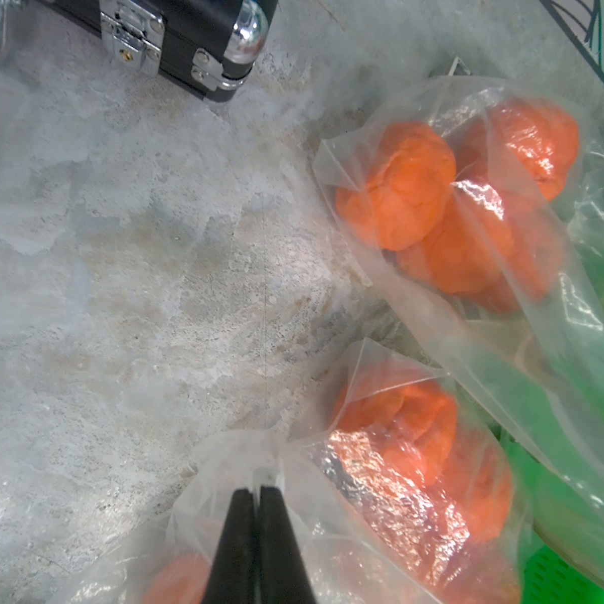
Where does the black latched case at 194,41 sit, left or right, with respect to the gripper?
My answer: left.

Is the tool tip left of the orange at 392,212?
yes

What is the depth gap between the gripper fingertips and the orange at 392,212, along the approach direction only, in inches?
Still 4.9 inches.

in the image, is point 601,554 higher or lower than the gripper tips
In the image, point 601,554 appears lower than the gripper tips.

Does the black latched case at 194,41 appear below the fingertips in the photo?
No.

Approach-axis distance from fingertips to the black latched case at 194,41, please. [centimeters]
Something like 11.5 centimeters.

